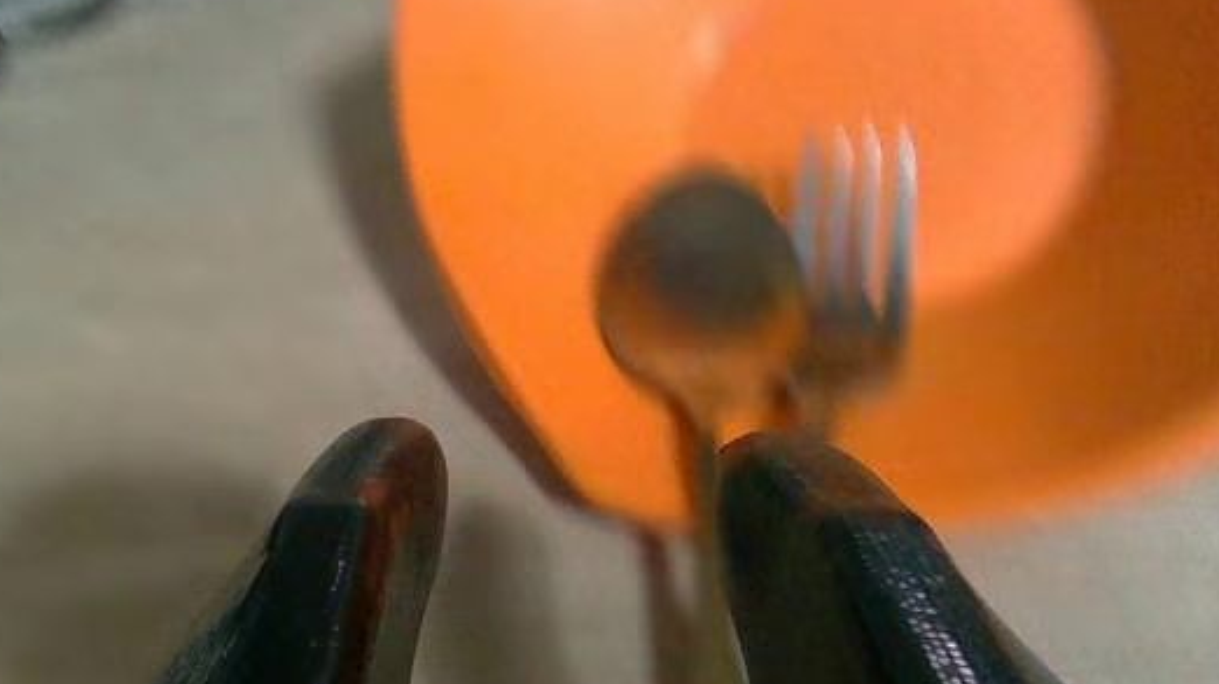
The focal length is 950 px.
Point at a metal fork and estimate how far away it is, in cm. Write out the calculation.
Position in the image: (853, 246)
Edges: (806, 276), (911, 282)
Size in the image = sqrt((911 - 806)**2 + (282 - 276)**2) = 105 px
True size ~ 2.0 cm
Depth = focal length * true size / size in the image = 950 * 2.0 / 105 = 18.1 cm
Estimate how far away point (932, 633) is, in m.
0.064
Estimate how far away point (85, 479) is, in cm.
20.3
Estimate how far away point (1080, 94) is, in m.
0.189
